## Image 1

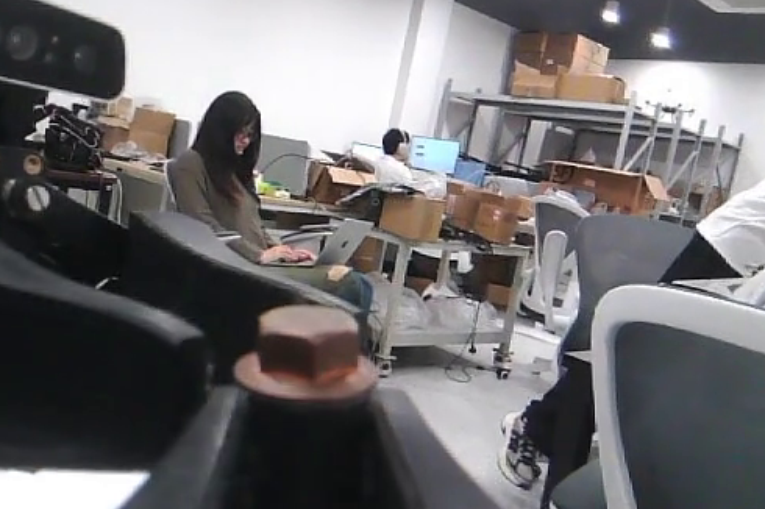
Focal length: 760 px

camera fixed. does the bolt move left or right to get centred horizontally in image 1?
Right.
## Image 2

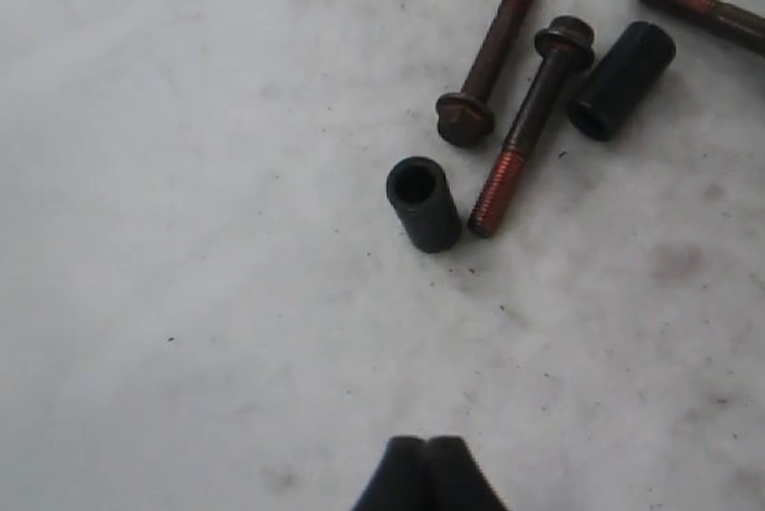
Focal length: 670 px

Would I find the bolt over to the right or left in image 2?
Right.
